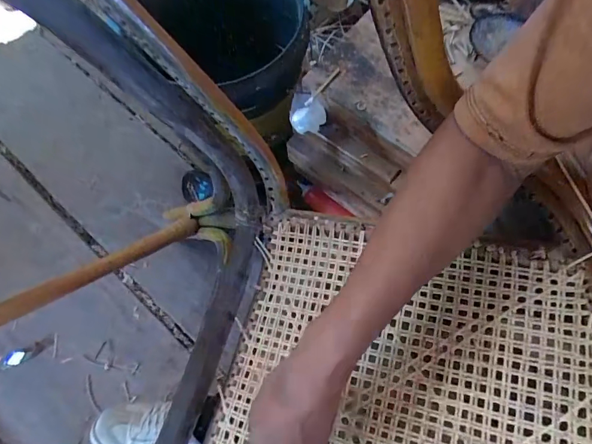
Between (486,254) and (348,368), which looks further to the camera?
(486,254)

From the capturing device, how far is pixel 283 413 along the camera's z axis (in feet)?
0.956

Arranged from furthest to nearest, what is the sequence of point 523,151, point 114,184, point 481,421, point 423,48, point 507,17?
point 114,184 → point 507,17 → point 481,421 → point 423,48 → point 523,151

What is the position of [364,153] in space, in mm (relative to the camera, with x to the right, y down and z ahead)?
(107, -106, 594)

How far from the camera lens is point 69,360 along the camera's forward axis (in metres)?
0.745

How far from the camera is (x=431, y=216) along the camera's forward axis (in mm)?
286

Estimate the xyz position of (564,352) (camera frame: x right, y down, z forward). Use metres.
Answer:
(0.241, 0.117, 0.332)

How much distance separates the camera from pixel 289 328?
0.444m

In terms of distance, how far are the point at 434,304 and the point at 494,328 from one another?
5.9cm

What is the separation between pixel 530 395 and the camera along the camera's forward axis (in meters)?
0.330

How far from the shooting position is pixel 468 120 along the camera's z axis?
27.6cm

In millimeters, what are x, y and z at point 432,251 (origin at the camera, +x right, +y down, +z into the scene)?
(106, 22, 294)

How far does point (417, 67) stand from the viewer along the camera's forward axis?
11.99 inches

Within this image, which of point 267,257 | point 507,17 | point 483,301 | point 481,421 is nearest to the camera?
point 481,421

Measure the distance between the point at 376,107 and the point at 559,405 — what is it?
41.3 centimetres

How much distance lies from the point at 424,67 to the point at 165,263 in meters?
0.656

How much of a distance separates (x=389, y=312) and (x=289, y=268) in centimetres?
19.2

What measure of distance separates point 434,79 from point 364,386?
295mm

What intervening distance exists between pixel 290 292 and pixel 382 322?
17.7 centimetres

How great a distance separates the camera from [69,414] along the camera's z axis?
70.4cm

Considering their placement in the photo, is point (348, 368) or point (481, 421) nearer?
point (348, 368)

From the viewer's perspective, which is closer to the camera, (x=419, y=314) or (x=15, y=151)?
(x=419, y=314)

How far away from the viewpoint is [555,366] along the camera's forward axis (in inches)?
13.03
